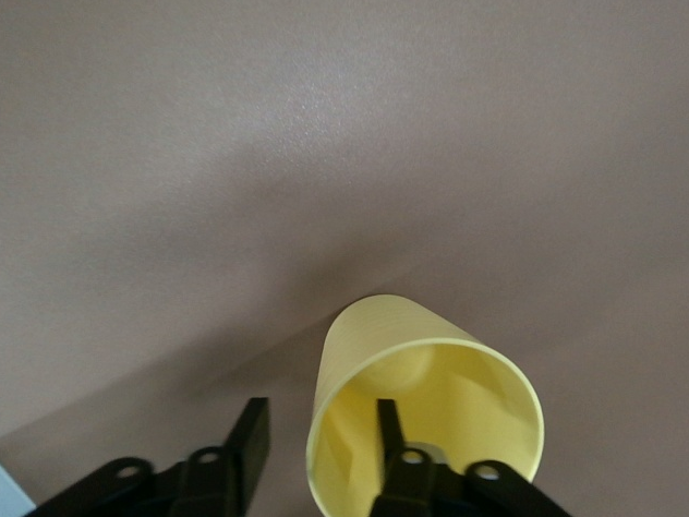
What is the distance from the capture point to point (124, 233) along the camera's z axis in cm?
19.2

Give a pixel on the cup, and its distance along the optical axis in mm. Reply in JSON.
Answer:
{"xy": [378, 344], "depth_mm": 140}

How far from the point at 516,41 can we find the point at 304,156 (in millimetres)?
110

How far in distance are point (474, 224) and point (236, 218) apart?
115mm

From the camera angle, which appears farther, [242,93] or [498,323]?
[498,323]

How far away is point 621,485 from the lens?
250 mm

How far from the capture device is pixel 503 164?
203 mm

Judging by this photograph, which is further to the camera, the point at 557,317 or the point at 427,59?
the point at 557,317

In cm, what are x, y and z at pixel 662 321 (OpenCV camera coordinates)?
(17.6, 3.5, 23.0)

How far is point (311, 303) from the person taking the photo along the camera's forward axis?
0.208 metres

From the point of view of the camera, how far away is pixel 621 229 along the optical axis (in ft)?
0.710

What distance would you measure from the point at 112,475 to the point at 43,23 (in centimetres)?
17.6

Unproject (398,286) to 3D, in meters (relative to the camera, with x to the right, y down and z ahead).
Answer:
(0.027, 0.014, 0.210)

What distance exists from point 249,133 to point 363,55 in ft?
0.202

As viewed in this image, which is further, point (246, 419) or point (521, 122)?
point (521, 122)

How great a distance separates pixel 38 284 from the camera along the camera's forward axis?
0.193m

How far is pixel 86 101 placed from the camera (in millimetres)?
180

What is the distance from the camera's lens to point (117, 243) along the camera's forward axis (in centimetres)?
19.3
